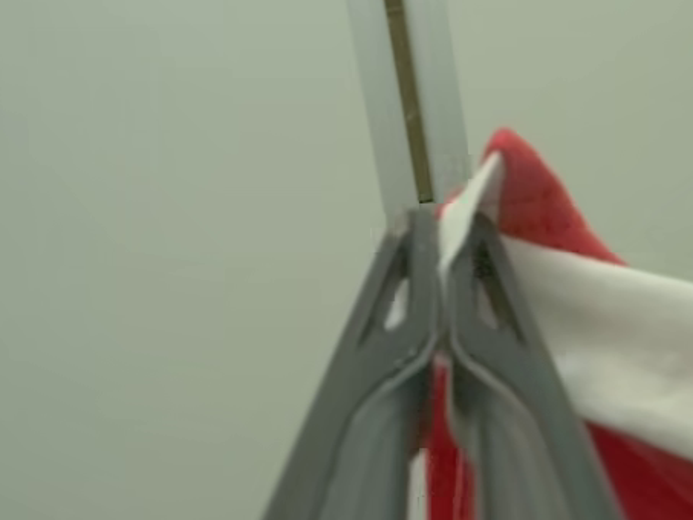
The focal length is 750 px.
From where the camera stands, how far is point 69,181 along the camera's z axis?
580 millimetres

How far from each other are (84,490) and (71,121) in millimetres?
286

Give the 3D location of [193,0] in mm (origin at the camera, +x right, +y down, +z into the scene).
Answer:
(-118, -203, 577)

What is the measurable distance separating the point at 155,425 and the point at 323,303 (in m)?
0.162

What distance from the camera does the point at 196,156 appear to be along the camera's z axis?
0.594 metres

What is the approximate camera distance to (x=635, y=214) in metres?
0.673

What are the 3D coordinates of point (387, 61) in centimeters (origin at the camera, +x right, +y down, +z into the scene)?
(3.5, -16.5, 60.6)

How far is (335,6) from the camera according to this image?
59.6 centimetres

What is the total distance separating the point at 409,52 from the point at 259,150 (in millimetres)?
149

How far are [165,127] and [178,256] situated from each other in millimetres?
101

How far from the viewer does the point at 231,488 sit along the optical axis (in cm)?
63.5

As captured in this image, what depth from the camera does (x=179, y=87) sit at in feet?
1.917

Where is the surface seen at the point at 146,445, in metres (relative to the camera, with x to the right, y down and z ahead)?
(-0.156, 0.145, 0.619)

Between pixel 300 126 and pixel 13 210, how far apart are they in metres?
0.224

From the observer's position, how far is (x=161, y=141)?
1.928ft

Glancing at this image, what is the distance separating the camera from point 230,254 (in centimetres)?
60.9

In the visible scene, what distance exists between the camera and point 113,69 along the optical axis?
0.574m
